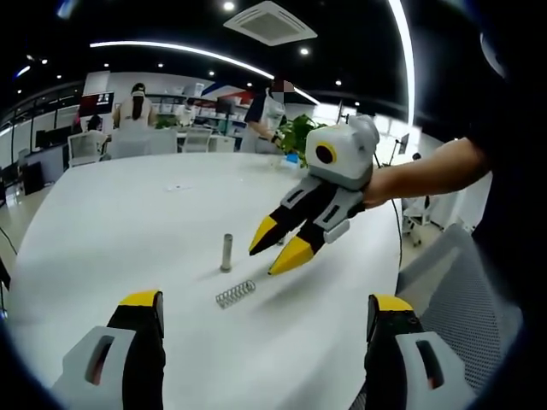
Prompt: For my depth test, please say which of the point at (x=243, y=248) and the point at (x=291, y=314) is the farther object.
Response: The point at (x=243, y=248).

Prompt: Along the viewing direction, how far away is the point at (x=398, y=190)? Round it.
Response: Approximately 0.22 m.

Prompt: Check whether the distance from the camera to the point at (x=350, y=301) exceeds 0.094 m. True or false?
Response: True.

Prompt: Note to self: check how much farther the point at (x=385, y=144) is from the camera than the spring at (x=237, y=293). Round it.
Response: Approximately 3.85 m.

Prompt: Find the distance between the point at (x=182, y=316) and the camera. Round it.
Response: Approximately 0.16 m.

